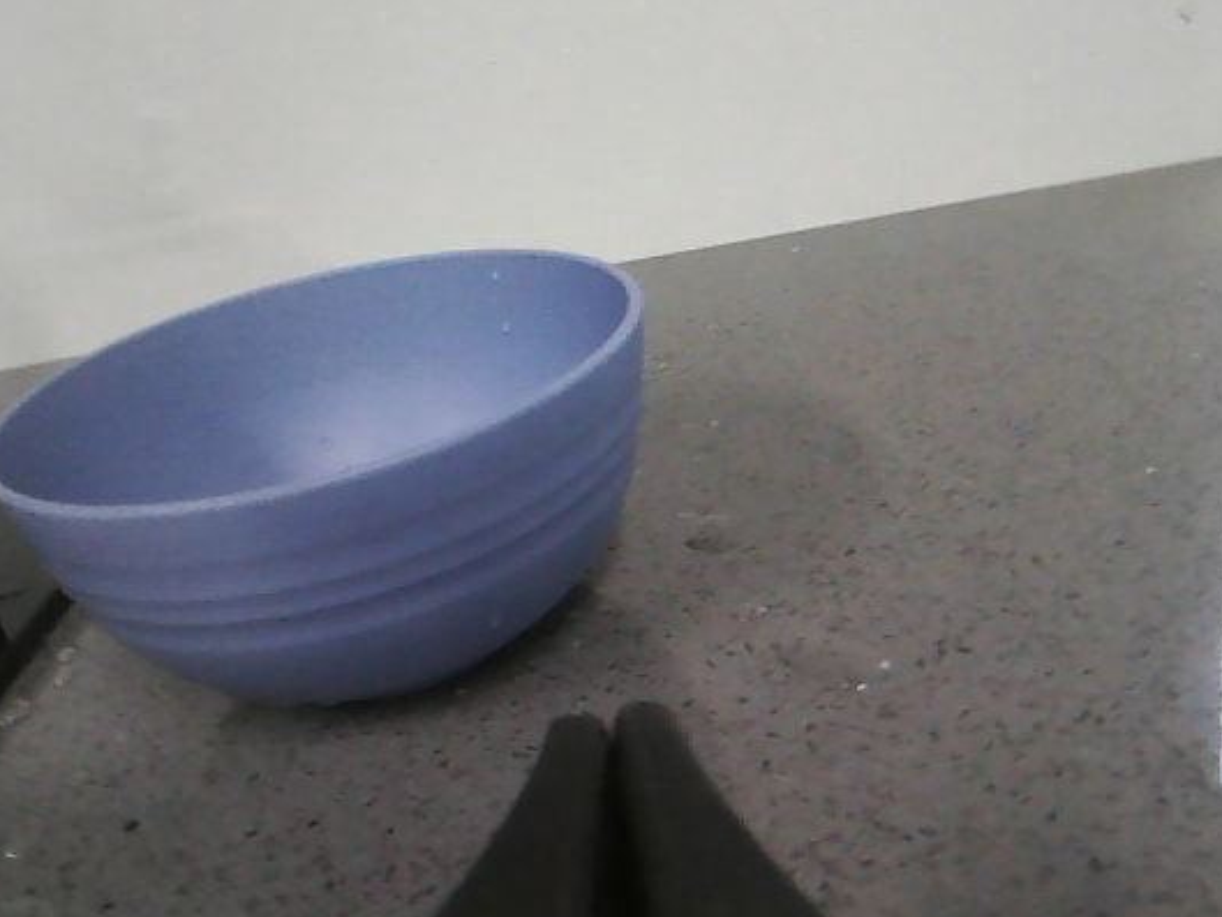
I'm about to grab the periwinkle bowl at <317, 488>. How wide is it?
Approx. 11.8 cm

